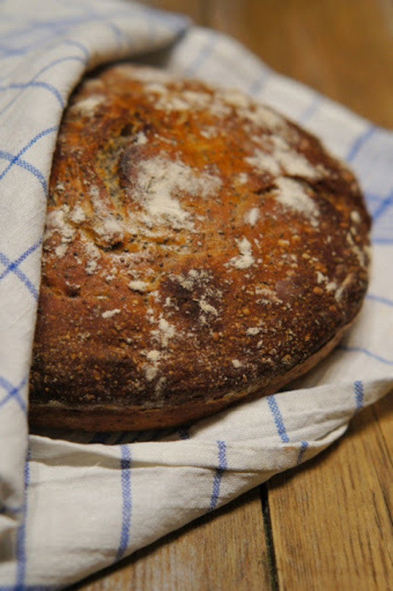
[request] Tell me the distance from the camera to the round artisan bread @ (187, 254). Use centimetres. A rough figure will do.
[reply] 50
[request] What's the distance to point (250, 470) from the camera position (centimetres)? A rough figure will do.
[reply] 49
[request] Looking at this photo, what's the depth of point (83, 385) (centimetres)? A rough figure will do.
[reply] 48
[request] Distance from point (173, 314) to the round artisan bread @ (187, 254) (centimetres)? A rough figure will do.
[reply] 4
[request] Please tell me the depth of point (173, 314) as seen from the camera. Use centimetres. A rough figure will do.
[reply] 48
